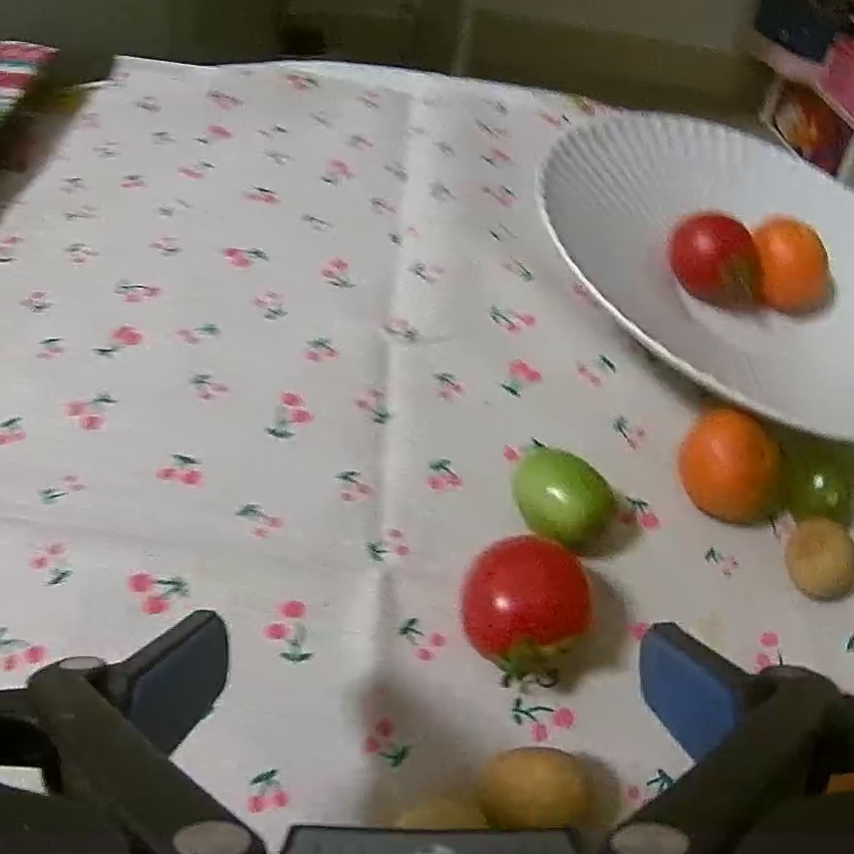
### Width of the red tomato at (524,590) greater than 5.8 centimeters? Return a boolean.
false

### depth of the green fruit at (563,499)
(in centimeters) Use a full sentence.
The green fruit at (563,499) lies at roughly 21.8 centimeters from the camera.

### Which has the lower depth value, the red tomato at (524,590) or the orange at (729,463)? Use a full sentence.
Of the orange at (729,463) and the red tomato at (524,590), the one nearer the lens is the red tomato.

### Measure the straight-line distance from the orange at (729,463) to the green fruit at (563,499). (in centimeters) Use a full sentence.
The Euclidean distance from the orange at (729,463) to the green fruit at (563,499) measures 6.0 centimeters.

